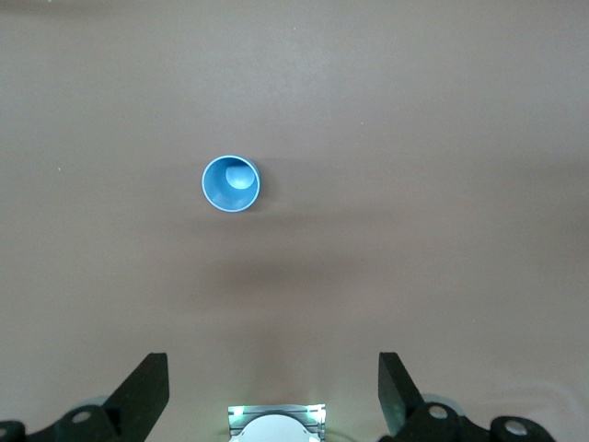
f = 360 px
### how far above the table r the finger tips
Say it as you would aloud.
forty-five centimetres

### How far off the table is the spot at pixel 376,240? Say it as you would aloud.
zero centimetres

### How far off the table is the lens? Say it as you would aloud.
fifty-nine centimetres

